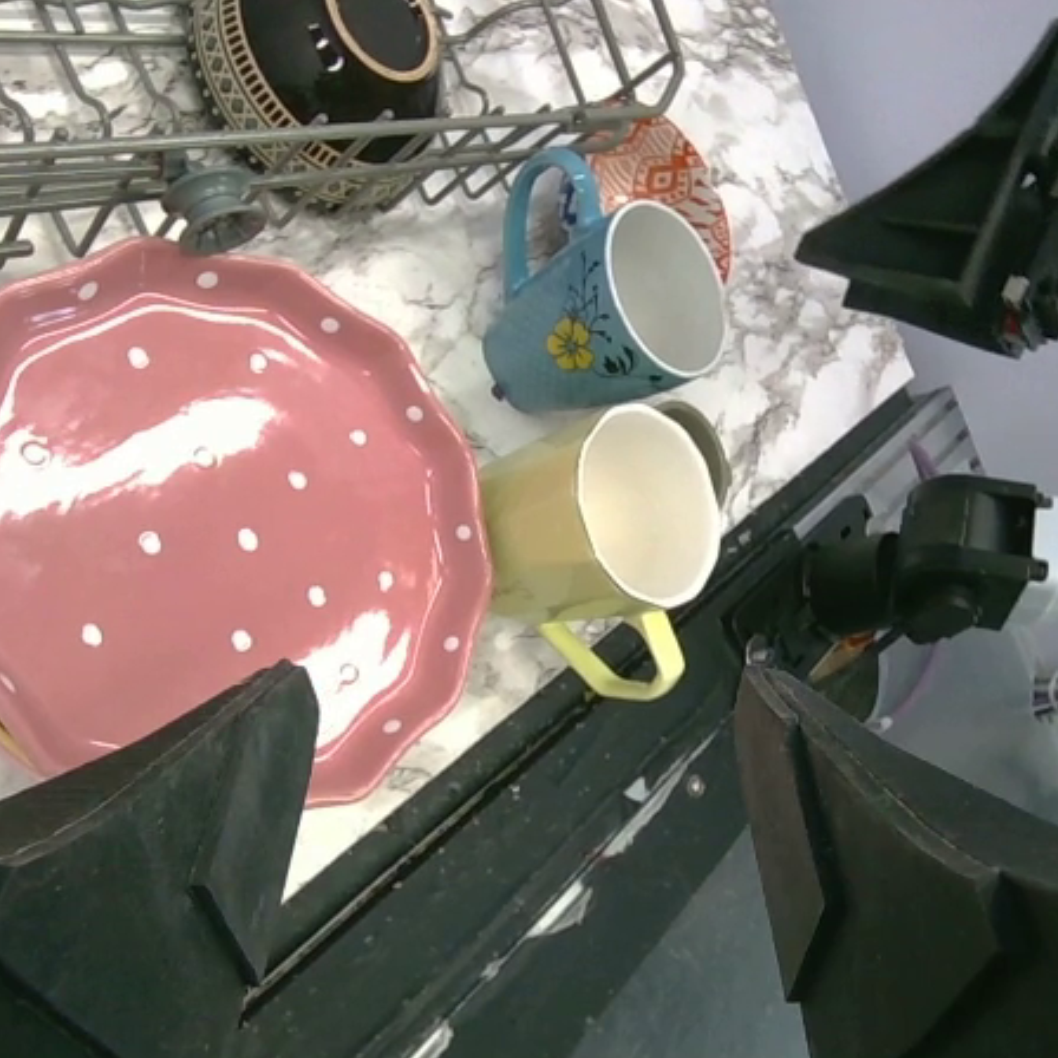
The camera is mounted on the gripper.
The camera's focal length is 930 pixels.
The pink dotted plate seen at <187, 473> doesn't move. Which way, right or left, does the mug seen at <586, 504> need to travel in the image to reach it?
left
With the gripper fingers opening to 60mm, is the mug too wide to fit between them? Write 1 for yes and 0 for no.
1
